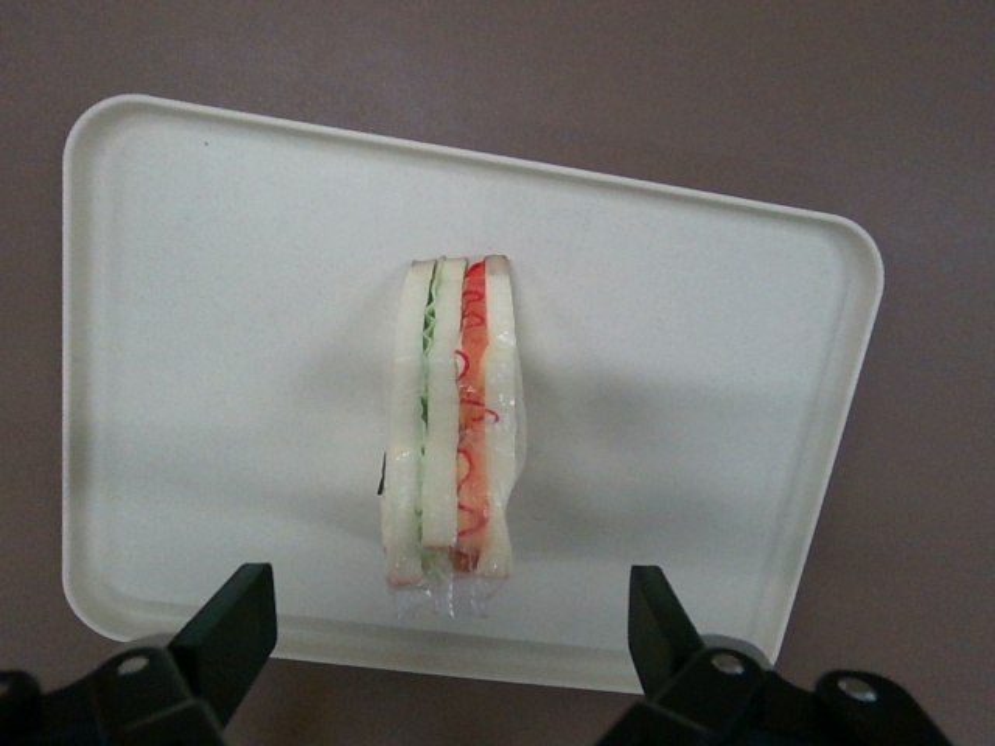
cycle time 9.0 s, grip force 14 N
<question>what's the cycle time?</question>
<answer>9.0 s</answer>
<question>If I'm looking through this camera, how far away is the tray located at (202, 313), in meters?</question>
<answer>Approx. 0.285 m.</answer>
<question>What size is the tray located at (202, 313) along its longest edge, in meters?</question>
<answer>Approx. 0.383 m.</answer>
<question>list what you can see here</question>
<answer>A plastic-wrapped sandwich, an off-white tray and two black gripper fingers.</answer>
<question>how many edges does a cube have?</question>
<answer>12 edges</answer>
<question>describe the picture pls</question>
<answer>A wrapped sandwich with green and red fillings lies on an off-white tray on a brown surface, with two black gripper fingers at the bottom edge.</answer>
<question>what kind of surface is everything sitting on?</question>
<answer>a plain brownish surface</answer>
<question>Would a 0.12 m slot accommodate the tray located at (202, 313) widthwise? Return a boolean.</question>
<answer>False</answer>
